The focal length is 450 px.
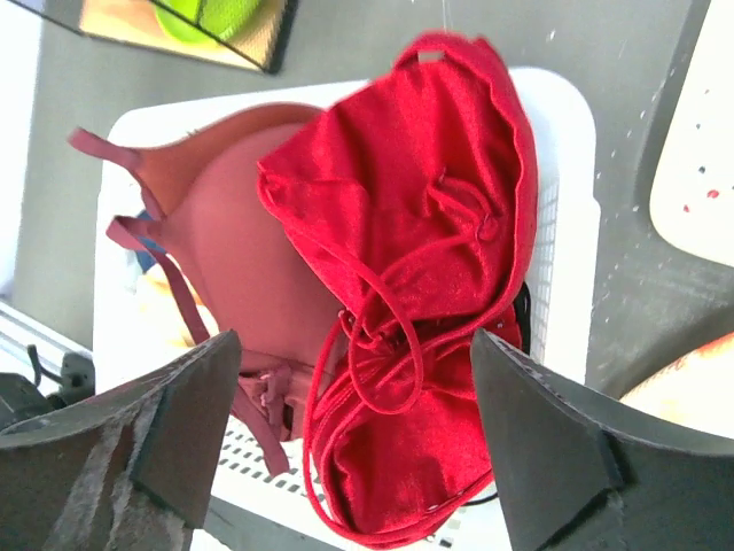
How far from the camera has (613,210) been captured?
11.24 inches

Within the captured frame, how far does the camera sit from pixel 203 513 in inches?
4.66

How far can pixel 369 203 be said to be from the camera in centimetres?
21.0

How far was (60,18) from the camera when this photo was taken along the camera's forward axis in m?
0.549

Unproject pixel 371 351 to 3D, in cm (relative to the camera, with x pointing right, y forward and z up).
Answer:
(0.2, 20.9, -3.4)

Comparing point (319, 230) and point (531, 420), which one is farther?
point (319, 230)

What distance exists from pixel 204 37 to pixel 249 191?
25.3cm

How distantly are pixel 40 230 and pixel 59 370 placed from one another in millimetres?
185

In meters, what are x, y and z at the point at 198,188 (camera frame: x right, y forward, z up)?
(-0.097, 0.259, 0.052)

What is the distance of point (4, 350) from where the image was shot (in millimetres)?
626

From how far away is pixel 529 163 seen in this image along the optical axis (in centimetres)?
19.2

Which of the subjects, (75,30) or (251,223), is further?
(75,30)

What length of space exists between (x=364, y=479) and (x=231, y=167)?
0.576ft

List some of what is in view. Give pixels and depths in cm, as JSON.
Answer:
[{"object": "darker maroon garment", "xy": [228, 241], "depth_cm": 23.7}]

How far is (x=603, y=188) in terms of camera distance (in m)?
0.288

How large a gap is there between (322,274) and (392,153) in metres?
0.069

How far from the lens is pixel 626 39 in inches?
11.01

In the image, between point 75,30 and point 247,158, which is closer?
point 247,158
